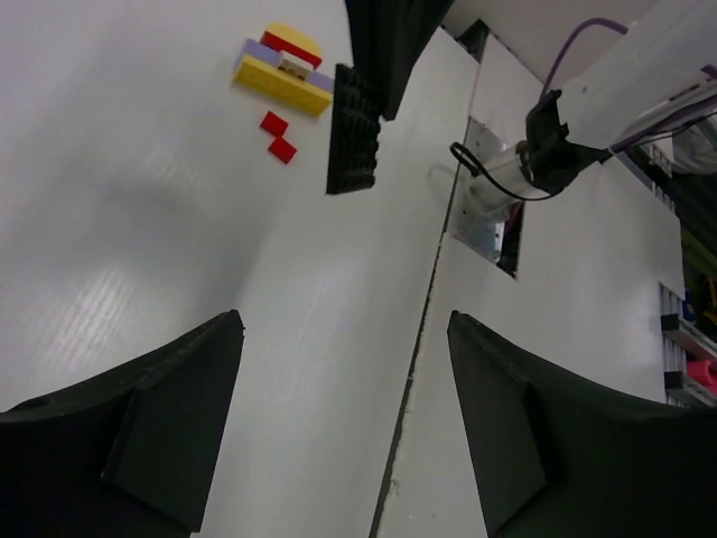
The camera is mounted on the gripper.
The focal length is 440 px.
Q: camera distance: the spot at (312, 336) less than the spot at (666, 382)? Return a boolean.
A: true
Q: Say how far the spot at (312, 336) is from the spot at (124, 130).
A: ~234 mm
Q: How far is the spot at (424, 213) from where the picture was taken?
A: ~524 mm
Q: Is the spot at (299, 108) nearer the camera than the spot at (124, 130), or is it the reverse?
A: the spot at (124, 130)
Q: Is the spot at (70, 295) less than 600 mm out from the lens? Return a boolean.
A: true
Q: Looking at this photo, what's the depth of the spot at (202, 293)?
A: ~357 mm
